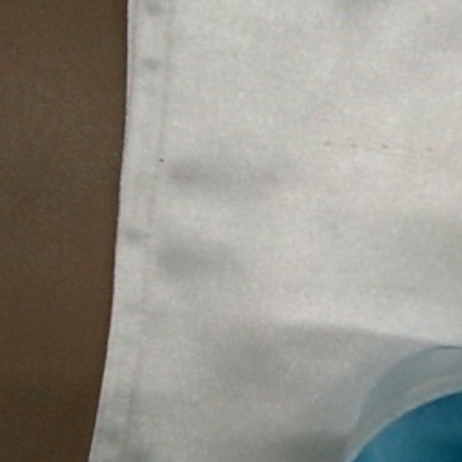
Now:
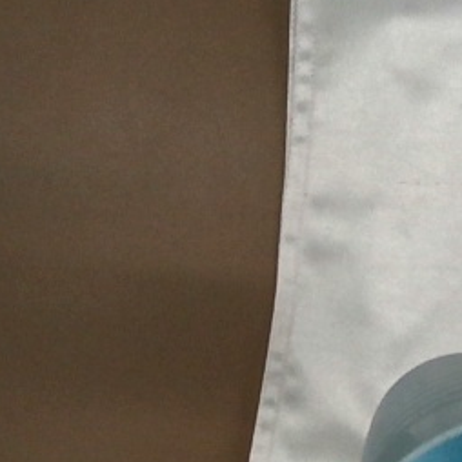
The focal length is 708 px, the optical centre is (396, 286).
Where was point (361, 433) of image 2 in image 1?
out of view
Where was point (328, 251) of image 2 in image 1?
[199, 258]
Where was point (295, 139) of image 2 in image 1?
[143, 63]
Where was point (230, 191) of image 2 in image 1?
[27, 153]
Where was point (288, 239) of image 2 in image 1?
[130, 236]
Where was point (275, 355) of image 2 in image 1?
[108, 433]
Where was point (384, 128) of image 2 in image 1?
[297, 49]
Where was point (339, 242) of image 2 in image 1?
[218, 243]
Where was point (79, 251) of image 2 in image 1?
out of view
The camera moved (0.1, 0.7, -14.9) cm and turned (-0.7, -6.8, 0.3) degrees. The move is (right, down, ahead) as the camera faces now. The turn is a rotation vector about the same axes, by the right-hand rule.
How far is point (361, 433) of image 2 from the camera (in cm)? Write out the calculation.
Same point in image 1: out of view, so can't triangulate
Estimated depth ≈ 38.0 cm
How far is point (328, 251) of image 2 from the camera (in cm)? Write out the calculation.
Same point in image 1: (199, 258)
Lens distortion: small
With the camera's turn undone = (199, 258) rotated by (0.7, 6.8, -0.3) degrees = (287, 251)
Disparity in x = 287 - 328 = -41 px
Pixels from centre = 287 - 396 = -109 px
Depth = (focal length * move right - pixels from centre * move ahead) / disparity = (708 * 0.1 - (-109) * (-14.9)) / (-41) = (70.8 - 1624.1) / (-41) = -1553.3 / (-41) = 37.9 cm
